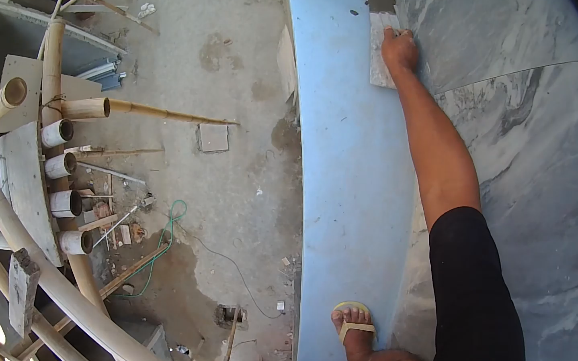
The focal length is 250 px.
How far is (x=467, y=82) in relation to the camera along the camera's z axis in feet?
1.01

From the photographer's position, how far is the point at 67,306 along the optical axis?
278 mm

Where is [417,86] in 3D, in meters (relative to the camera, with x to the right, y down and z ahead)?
(0.213, -0.157, 0.347)

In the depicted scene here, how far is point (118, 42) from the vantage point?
3183 millimetres

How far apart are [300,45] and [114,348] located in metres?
0.76

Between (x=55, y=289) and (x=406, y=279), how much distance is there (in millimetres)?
797

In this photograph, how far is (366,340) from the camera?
21.75 inches

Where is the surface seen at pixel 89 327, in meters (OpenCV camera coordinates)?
(-0.368, 0.269, 0.289)

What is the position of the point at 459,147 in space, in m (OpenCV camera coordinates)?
(0.229, -0.050, 0.272)

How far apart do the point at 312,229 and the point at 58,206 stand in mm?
651

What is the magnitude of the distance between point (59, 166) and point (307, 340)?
2.746 ft

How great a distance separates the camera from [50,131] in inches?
15.41

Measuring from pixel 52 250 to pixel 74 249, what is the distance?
0.241 ft

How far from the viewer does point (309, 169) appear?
55.2 centimetres

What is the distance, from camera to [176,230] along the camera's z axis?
3929mm

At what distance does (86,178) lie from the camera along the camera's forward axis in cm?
340.9

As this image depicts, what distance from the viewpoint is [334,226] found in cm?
56.6
